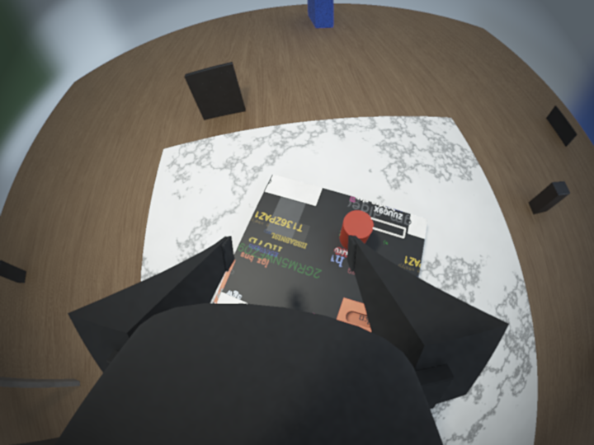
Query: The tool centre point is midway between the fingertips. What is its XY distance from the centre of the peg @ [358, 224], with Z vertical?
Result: 0.071 m
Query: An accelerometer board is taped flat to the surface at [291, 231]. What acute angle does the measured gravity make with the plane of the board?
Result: 90 degrees
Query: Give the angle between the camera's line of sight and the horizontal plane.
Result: 65 degrees
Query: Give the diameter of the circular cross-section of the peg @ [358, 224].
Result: 0.028 m
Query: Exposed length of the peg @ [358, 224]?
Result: 0.037 m
